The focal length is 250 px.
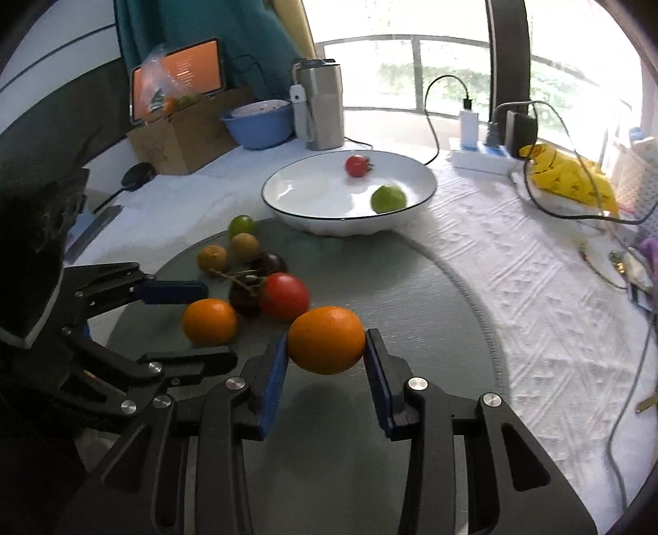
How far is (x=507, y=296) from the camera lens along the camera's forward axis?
0.148m

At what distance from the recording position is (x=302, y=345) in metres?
0.105

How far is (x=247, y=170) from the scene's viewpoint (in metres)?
0.381

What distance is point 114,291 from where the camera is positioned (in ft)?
0.421

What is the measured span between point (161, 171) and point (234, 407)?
23.27 inches

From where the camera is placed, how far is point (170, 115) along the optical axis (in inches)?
13.05

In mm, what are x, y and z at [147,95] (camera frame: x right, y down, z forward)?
(-372, -365, 335)

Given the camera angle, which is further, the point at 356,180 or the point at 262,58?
the point at 262,58

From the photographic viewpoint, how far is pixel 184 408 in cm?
6.6

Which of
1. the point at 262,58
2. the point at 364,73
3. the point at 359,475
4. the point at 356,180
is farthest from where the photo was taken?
the point at 364,73

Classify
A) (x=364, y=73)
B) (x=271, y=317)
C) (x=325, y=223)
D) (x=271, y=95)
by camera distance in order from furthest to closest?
1. (x=364, y=73)
2. (x=271, y=95)
3. (x=325, y=223)
4. (x=271, y=317)

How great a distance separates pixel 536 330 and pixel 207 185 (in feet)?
1.468

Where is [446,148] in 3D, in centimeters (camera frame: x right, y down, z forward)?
(21.1, -20.9, 36.7)

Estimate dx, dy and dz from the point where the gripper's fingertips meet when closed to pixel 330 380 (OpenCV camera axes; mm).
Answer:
(2, 25, 1)

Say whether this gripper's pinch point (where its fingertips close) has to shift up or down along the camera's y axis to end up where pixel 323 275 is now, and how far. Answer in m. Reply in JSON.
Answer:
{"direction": "up", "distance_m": 0.032}

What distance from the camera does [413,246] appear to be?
19.9cm

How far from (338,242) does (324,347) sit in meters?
0.126

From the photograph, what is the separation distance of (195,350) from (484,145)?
430mm

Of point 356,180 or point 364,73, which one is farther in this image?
point 364,73

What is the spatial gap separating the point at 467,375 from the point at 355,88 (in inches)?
81.57

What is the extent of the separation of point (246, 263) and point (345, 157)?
0.629 ft

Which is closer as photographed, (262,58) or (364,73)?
(262,58)

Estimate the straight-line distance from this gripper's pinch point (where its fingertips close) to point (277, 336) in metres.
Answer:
0.031

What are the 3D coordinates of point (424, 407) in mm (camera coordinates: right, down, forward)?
(30, 41, 64)

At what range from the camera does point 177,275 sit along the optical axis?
216mm

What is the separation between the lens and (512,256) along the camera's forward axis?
0.174 m

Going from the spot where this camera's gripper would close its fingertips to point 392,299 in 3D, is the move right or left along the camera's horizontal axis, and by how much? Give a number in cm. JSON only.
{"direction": "right", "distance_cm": 4.4}
